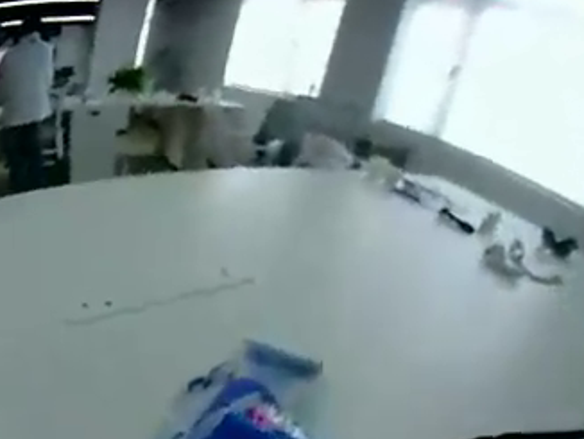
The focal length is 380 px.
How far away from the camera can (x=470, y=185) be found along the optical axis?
234.3 centimetres

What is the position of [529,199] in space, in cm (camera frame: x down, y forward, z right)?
(-19.6, 203.3, 144.3)

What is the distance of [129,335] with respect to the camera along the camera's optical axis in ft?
1.401

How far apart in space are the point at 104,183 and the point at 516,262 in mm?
1159

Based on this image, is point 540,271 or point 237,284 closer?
point 237,284

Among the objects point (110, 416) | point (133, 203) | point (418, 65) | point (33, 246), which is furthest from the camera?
point (418, 65)

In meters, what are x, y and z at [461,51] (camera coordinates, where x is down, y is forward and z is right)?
(-1.254, 2.313, 1.118)

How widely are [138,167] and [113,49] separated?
88.82 inches

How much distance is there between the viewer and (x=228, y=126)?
10.595ft

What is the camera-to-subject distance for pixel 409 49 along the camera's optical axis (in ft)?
8.594

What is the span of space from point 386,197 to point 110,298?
3.227ft

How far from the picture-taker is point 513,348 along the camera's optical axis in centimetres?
55.2

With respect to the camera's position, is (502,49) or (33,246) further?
(502,49)

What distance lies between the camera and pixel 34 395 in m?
0.307

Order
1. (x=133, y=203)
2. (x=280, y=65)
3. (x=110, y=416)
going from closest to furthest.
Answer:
(x=110, y=416), (x=133, y=203), (x=280, y=65)

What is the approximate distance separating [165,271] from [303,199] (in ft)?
1.790

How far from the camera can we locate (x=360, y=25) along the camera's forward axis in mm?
2910

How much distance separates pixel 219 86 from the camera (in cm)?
449.7

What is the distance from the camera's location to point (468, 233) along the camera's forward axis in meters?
1.117

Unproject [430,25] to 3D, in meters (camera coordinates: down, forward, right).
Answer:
(-1.507, 2.456, 0.958)

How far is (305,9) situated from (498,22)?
1.937 metres

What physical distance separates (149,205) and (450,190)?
4.568ft

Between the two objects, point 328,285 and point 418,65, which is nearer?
point 328,285
